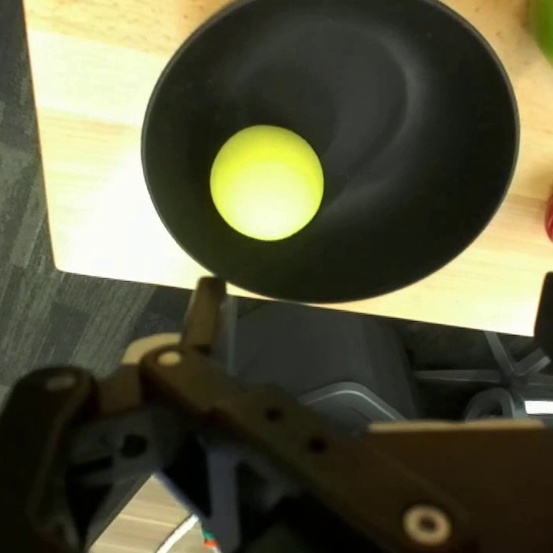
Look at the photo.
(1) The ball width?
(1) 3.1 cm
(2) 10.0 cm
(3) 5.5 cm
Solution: (3)
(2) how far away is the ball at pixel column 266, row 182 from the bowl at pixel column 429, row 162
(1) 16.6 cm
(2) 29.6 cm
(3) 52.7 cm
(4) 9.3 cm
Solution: (4)
